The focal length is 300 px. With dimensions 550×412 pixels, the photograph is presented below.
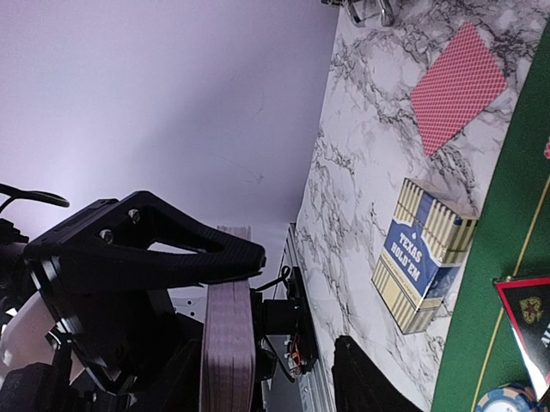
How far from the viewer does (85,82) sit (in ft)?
1.48

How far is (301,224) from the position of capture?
55.3 cm

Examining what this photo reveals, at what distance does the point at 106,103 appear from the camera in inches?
18.90

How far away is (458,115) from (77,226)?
224mm

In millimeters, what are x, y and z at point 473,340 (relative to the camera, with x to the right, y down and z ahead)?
(116, 77, 128)

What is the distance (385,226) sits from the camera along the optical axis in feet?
0.83

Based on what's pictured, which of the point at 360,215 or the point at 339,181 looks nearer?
the point at 360,215

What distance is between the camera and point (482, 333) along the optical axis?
0.401 feet

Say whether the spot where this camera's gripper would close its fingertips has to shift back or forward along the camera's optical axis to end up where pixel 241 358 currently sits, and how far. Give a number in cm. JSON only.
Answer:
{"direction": "back", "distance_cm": 2.3}

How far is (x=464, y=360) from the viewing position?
13.0cm

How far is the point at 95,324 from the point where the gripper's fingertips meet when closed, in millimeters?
81

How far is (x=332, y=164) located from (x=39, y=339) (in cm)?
38.9

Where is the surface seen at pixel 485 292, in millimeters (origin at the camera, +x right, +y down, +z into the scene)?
(119, 48, 126)

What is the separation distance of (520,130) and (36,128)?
29.08 inches

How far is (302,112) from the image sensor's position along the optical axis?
51.5 cm

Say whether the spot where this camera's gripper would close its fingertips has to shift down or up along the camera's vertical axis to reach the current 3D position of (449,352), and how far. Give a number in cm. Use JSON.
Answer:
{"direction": "down", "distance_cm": 4.1}

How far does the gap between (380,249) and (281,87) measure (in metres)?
0.35

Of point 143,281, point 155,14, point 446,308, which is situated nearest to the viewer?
point 143,281

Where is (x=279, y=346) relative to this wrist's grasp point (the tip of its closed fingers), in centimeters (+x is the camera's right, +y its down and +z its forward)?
(2.3, 24.6, 47.6)

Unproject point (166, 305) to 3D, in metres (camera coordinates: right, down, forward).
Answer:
(-0.064, 0.063, 0.171)

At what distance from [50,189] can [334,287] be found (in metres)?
0.64

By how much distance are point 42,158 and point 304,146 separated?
0.57 m

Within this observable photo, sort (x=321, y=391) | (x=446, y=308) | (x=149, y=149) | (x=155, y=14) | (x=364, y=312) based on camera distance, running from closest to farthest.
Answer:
(x=446, y=308)
(x=364, y=312)
(x=321, y=391)
(x=155, y=14)
(x=149, y=149)

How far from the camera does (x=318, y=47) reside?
1.484ft

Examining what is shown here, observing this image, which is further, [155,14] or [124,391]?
[155,14]

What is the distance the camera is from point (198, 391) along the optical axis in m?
0.08

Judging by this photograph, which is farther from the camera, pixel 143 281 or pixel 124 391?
pixel 124 391
